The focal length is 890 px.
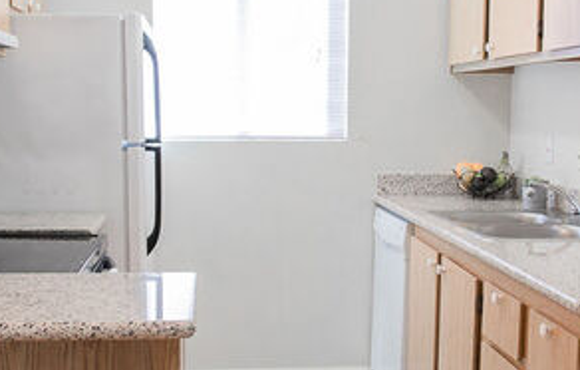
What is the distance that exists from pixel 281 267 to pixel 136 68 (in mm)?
1315

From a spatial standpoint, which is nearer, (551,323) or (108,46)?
(551,323)

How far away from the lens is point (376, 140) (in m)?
4.09

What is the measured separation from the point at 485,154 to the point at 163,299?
2705mm

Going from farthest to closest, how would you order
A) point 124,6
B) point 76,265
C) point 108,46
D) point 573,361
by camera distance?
point 124,6, point 108,46, point 76,265, point 573,361

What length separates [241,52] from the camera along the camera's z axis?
406cm

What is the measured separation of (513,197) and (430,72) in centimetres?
69

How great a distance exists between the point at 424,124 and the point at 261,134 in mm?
750

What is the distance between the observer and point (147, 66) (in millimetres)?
3691

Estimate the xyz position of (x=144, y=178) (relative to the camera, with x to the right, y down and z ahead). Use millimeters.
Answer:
(-544, -25, 3331)

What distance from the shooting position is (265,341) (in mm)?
4147

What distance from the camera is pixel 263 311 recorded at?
4.14 metres

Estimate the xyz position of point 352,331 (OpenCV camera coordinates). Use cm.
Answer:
(30, 69, 418)

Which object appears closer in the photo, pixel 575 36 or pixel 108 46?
pixel 575 36

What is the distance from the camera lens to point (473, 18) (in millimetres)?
3690

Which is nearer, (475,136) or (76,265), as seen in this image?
(76,265)

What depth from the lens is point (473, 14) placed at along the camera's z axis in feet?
12.1

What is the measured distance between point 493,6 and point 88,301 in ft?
7.55

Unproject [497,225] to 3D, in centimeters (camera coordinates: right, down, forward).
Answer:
(78, 15, 333)

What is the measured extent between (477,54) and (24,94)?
177 cm

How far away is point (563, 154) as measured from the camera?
11.5 ft

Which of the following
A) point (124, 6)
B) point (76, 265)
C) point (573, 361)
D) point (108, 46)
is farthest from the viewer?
point (124, 6)

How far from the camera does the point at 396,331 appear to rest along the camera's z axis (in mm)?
3735
